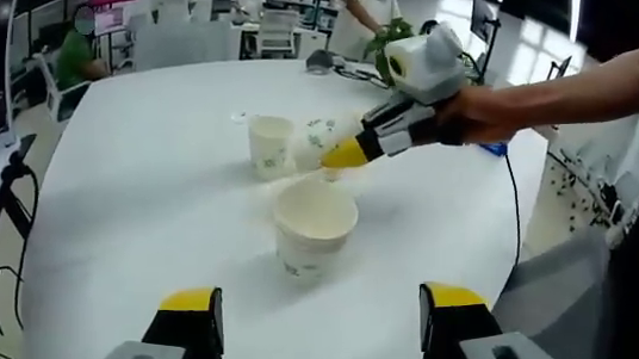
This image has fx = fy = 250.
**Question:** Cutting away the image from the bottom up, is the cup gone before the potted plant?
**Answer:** Yes.

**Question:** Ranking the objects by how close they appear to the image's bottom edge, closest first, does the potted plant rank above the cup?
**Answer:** No.

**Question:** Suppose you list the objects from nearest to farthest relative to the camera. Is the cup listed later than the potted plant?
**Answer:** No.

